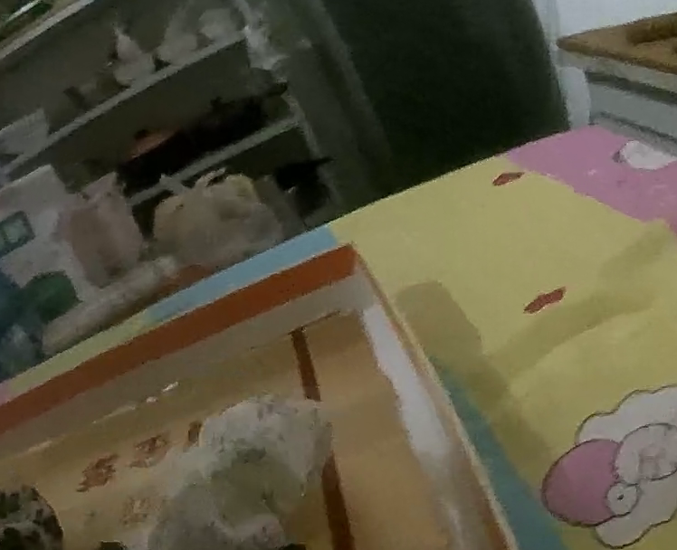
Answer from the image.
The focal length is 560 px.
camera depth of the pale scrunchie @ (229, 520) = 10.5 cm
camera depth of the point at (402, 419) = 18.8 cm
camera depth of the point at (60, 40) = 176.0 cm
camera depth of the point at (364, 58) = 164.8 cm
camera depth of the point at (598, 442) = 15.3 cm
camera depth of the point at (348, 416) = 19.9 cm
